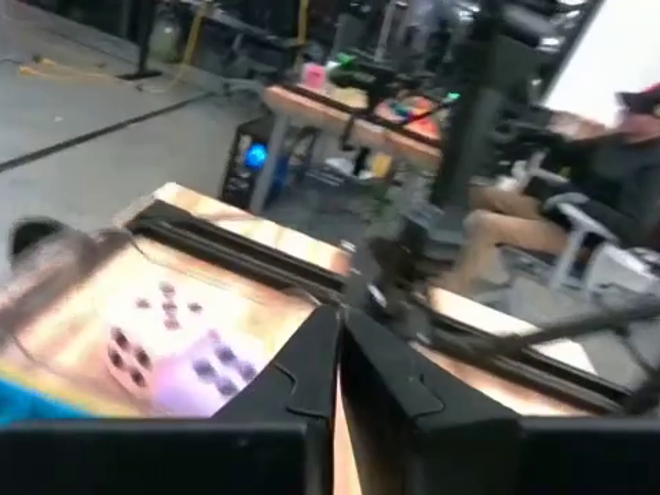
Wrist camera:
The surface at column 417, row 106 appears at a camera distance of 2.15 m.
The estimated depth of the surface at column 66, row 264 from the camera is 0.47 m.
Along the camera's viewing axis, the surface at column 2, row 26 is 3.99 m out.
